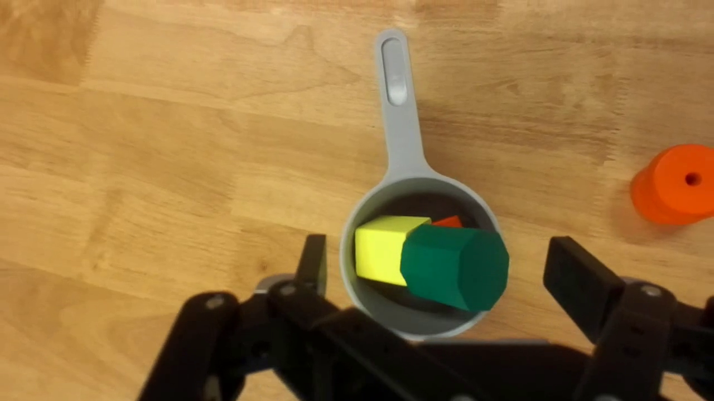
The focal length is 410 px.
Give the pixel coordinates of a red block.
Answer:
(447, 221)

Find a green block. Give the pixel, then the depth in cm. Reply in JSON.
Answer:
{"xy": [452, 267], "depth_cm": 17.8}

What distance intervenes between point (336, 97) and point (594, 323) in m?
0.22

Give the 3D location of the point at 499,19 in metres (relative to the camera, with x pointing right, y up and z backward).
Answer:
(0.094, 0.123, -0.274)

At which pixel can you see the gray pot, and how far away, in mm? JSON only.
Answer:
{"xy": [390, 316], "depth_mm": 227}

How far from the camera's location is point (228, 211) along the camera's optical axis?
304 millimetres

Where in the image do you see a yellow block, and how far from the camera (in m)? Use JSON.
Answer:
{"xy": [385, 250], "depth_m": 0.217}

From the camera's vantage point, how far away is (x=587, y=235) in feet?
0.82

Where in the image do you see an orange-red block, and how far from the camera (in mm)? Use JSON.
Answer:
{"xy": [678, 186], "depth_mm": 206}

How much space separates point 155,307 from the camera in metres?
0.31

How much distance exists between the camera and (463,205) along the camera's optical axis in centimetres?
23.1

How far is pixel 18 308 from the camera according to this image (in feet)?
1.10

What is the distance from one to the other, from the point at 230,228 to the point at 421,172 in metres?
0.16

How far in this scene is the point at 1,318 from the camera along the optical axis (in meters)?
0.34

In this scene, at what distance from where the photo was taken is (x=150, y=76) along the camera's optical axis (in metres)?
0.33

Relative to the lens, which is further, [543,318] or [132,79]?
[132,79]

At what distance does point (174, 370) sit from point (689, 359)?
13.2 cm

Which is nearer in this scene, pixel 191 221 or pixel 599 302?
pixel 599 302

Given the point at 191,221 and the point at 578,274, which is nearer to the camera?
the point at 578,274

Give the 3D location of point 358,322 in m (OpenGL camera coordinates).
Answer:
(0.000, -0.027, -0.094)

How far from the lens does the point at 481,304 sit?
182 mm

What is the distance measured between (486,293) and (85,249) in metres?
0.31
